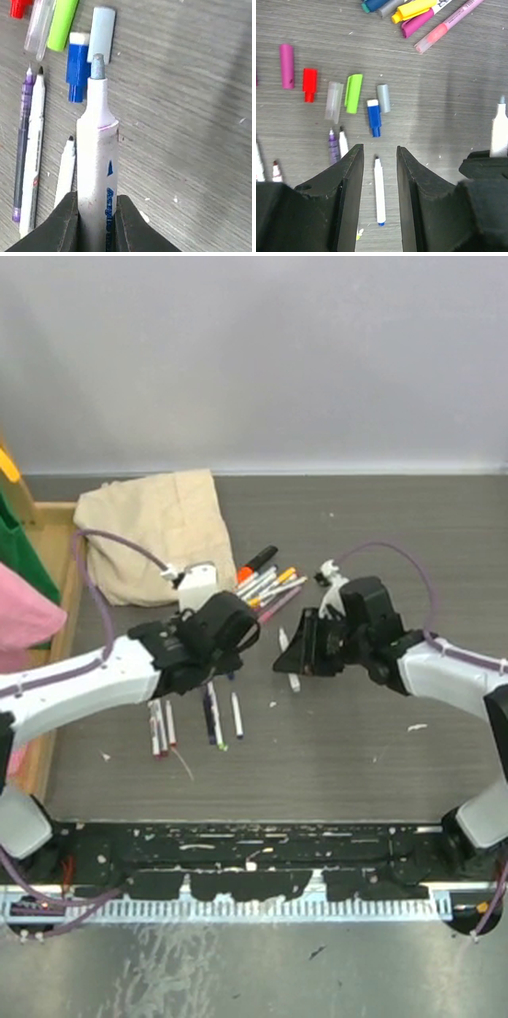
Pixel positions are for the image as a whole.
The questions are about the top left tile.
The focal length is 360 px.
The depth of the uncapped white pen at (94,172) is 10.6 cm.
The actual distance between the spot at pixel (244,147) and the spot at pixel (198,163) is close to 2.5 cm.
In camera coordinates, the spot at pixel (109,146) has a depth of 10.6 cm.
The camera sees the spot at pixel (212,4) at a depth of 17.6 cm.
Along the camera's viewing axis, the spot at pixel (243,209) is 17.4 cm out.
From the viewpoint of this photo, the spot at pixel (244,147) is 17.2 cm away.
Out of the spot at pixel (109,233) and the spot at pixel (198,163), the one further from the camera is the spot at pixel (198,163).
